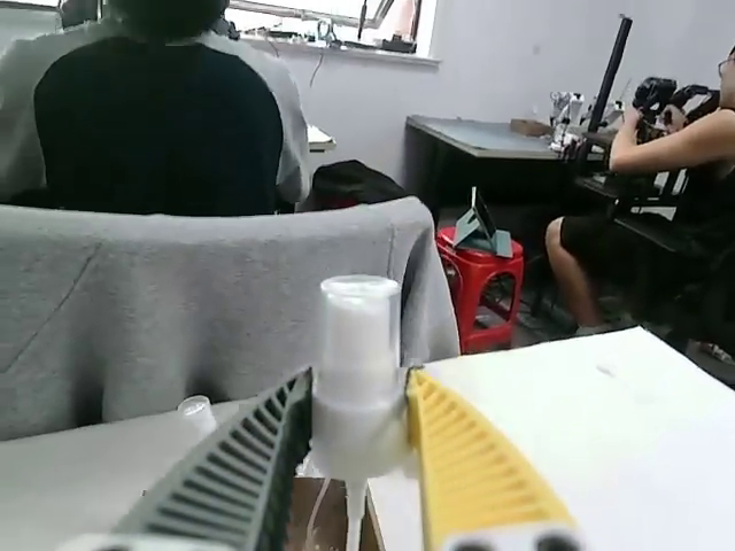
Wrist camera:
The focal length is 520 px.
additional distance the surface at (732,171) beyond the surface at (673,496): 3ft.
the surface at (203,123) distance from viewpoint: 2ft.
the surface at (381,74) distance from lens: 7ft.
